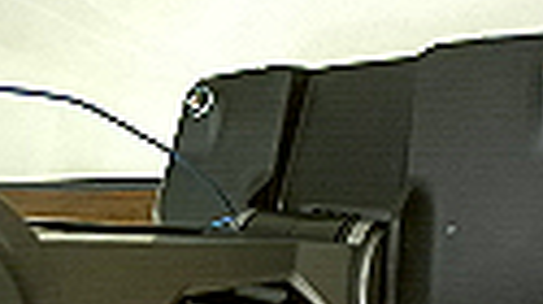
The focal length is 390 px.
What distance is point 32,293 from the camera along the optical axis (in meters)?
0.15

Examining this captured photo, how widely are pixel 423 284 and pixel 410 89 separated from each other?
0.26m

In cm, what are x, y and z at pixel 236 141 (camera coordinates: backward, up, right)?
(-62.7, 1.7, -5.3)

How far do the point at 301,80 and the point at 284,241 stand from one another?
14.32 inches

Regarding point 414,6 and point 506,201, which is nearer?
point 506,201

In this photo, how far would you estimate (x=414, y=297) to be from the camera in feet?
1.32

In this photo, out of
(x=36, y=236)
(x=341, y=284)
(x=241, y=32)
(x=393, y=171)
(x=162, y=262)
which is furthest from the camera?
(x=241, y=32)

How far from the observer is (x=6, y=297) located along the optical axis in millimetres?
143

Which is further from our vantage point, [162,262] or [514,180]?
[514,180]

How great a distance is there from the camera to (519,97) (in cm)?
41.4

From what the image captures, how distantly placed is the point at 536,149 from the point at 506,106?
5.8 centimetres

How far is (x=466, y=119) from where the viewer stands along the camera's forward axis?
43.4 centimetres

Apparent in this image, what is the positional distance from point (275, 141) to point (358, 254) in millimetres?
251

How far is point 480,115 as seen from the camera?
1.407ft

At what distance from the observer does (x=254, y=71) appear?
25.77 inches

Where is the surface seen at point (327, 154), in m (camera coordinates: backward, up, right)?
(-0.563, -0.003, 0.082)

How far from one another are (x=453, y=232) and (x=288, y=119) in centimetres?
28.8

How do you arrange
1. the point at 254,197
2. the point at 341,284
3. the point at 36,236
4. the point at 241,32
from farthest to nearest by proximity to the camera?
the point at 241,32 → the point at 254,197 → the point at 341,284 → the point at 36,236

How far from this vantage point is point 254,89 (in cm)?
64.2

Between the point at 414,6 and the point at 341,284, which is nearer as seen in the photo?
the point at 341,284

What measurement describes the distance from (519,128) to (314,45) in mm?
588

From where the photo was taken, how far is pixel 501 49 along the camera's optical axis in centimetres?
43.6

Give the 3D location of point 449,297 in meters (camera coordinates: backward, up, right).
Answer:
(-0.388, -0.151, 0.184)
